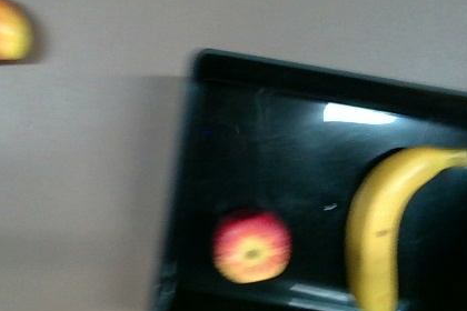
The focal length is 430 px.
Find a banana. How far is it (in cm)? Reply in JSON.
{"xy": [380, 201], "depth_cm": 40.5}
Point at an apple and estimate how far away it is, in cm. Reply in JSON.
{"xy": [251, 238], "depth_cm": 38.8}
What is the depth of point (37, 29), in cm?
42.8
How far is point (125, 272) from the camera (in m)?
0.473
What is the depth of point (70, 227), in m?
0.466
